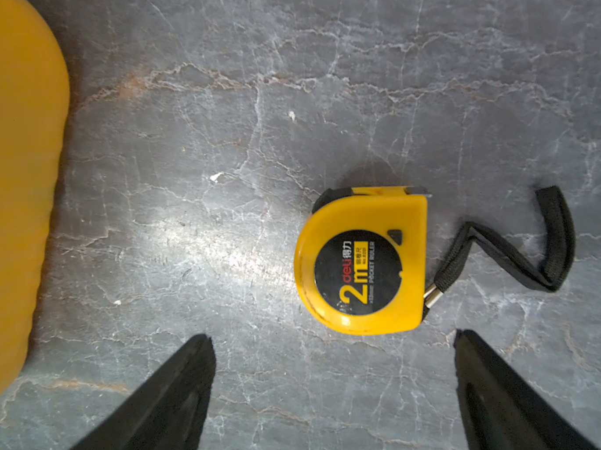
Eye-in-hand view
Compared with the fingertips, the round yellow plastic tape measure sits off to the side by 0.010m to the right.
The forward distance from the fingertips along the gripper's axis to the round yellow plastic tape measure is 0.032m.
